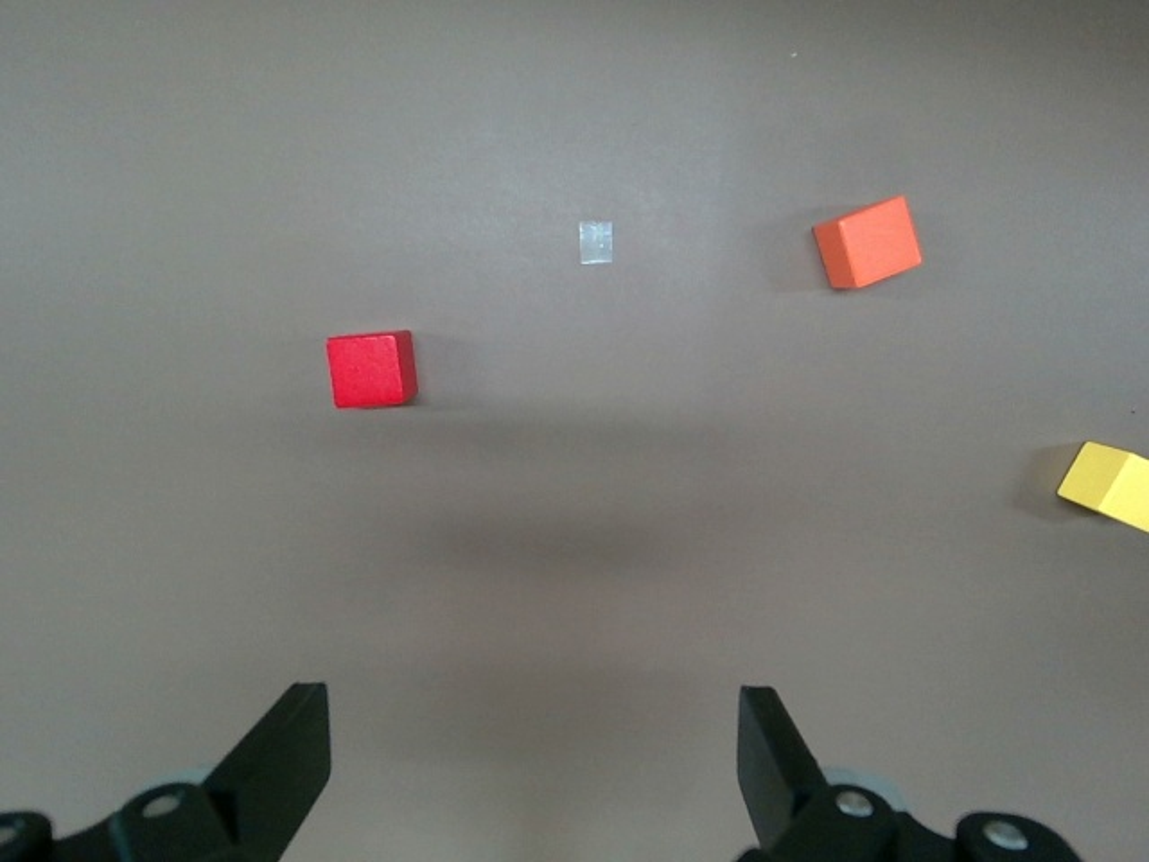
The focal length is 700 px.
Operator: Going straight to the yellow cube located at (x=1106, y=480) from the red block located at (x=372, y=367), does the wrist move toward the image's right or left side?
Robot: Right
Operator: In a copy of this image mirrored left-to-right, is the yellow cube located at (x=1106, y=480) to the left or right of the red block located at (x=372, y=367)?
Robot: Left
